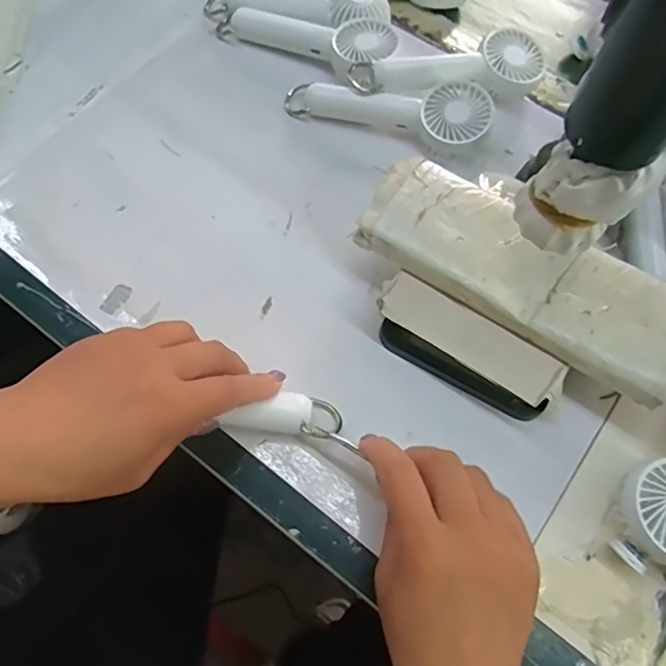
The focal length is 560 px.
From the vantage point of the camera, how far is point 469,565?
0.253 metres

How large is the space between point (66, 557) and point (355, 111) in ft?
1.473

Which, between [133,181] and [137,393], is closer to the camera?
[137,393]

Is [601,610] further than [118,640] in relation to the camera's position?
No

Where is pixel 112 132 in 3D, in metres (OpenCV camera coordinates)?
(-0.177, -0.161, 0.447)

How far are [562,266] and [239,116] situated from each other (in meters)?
0.286

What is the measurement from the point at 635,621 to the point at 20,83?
0.590 m

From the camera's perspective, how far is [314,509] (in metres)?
0.332

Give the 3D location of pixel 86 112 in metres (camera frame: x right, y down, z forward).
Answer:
(-0.202, -0.181, 0.457)

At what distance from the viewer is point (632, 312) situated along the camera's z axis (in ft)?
1.099

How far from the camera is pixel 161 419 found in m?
0.269

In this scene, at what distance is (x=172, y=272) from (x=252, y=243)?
2.41 inches

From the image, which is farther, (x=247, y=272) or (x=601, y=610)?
(x=247, y=272)

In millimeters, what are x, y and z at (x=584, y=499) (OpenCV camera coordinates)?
(154, 101, 339)

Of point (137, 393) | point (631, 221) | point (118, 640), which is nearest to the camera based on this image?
point (137, 393)

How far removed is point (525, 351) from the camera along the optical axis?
348mm

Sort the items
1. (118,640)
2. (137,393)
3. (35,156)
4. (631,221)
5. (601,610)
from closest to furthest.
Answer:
(137,393), (601,610), (631,221), (35,156), (118,640)

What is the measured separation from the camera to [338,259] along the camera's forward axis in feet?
1.348

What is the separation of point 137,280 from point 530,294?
26.4 centimetres

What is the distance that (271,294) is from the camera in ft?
1.285

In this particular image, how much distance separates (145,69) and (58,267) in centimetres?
20.5

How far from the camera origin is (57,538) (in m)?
0.480

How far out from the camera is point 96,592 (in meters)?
0.488
